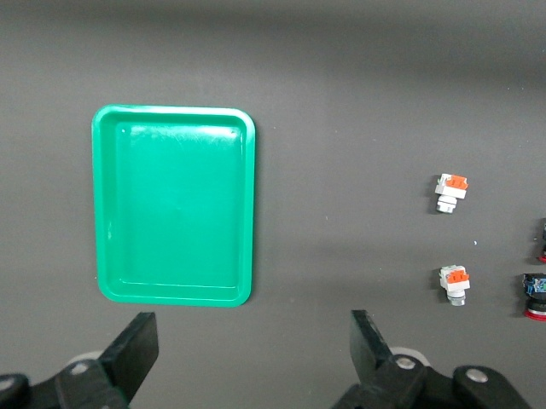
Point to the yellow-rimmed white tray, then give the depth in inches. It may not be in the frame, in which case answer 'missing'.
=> missing
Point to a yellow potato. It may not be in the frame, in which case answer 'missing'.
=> missing
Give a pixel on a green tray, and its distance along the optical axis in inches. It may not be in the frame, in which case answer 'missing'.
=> (x=175, y=204), 22 inches
